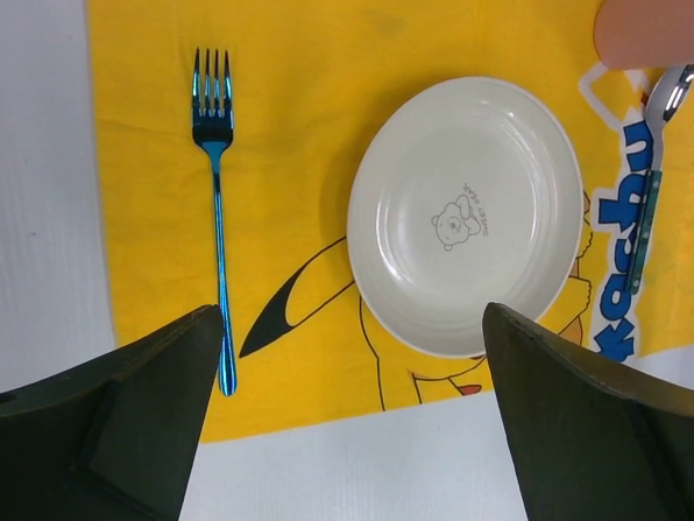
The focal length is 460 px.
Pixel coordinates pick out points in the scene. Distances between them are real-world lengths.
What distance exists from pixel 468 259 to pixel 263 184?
0.547ft

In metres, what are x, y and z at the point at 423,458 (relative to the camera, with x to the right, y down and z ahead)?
(0.064, 0.165, 0.378)

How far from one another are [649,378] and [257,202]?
242 mm

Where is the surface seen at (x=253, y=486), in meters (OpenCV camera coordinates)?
(-0.067, 0.162, 0.326)

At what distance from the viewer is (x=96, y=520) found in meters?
0.081

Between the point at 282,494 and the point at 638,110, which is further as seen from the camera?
the point at 638,110

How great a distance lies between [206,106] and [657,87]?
372 mm

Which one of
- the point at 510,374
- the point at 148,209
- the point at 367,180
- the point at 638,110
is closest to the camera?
the point at 510,374

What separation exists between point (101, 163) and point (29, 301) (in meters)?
0.088

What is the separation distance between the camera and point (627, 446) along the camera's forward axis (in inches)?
2.79

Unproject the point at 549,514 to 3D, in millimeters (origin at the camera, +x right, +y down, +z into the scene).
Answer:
(45, 57, 100)

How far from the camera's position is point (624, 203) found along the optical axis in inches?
16.00

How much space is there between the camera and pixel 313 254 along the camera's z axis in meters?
0.310

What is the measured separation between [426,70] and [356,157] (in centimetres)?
8.0

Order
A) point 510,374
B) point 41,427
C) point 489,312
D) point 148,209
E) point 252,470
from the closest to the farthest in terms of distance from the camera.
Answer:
point 41,427 → point 510,374 → point 489,312 → point 148,209 → point 252,470

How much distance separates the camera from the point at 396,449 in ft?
1.201

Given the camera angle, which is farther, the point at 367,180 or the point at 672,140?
the point at 672,140

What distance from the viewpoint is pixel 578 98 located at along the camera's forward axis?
0.366 meters

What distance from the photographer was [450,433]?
38.3 centimetres

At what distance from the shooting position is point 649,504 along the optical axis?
67mm

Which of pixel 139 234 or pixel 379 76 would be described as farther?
pixel 379 76

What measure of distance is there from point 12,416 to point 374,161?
0.261 meters

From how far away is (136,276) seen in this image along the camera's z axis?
0.895 feet
